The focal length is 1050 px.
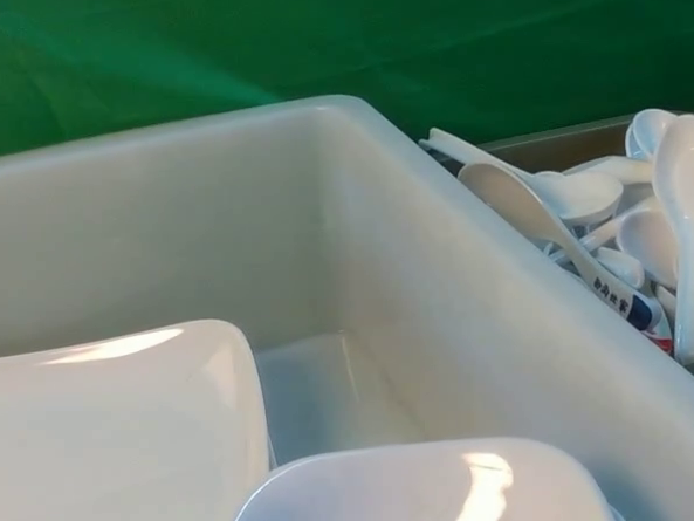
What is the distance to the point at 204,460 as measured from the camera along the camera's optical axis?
20.93 inches

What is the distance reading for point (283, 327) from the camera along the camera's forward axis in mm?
675

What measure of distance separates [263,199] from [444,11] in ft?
0.548

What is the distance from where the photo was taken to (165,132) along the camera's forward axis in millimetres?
623

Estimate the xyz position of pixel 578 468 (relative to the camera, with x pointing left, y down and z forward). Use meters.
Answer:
(-0.075, 0.068, 0.337)

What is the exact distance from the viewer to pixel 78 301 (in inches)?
24.95

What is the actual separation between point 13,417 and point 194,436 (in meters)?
0.103

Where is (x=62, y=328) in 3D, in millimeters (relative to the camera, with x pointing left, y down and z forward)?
(161, 40, 636)

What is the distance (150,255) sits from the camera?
63.5cm

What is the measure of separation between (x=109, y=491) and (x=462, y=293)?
0.195m

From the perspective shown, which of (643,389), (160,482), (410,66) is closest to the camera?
(643,389)

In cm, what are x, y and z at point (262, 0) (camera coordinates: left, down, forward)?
(4.7, -15.1, 64.1)

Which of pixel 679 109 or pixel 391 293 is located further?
pixel 679 109

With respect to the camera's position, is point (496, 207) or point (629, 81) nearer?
point (496, 207)

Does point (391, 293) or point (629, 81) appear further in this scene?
point (629, 81)

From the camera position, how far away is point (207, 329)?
1.967 feet

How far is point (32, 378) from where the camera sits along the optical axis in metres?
0.603

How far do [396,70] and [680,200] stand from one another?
20.7cm

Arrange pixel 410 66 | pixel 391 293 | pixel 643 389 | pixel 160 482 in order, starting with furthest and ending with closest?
pixel 410 66, pixel 391 293, pixel 160 482, pixel 643 389

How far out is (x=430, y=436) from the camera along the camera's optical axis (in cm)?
56.6

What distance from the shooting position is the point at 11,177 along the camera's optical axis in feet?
1.976

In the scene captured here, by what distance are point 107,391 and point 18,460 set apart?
57 mm

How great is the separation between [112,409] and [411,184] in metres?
0.199
